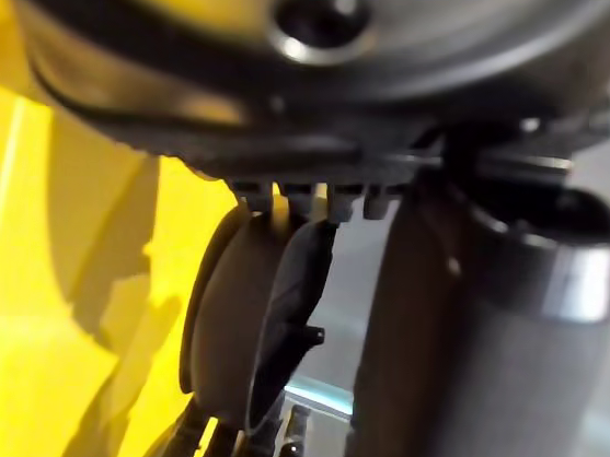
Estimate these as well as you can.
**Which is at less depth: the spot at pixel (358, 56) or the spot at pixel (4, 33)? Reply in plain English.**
The spot at pixel (358, 56) is in front.

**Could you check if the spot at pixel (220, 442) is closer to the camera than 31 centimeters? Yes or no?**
yes

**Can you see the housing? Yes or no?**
yes

